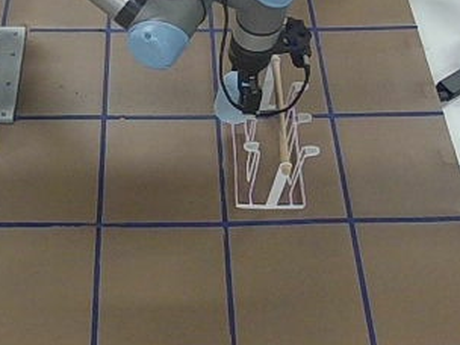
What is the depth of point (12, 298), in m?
0.999
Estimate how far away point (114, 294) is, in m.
0.999
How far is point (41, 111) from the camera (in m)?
1.193
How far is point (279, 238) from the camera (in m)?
1.049
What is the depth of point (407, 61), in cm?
125.3
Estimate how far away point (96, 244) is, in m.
1.044
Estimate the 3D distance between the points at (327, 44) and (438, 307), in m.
0.604
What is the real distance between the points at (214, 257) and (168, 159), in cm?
22.2
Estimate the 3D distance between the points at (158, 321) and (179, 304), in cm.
4.7
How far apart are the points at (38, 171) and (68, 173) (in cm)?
6.2
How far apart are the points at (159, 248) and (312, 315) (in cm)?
29.4
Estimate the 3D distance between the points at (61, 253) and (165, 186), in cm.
23.8
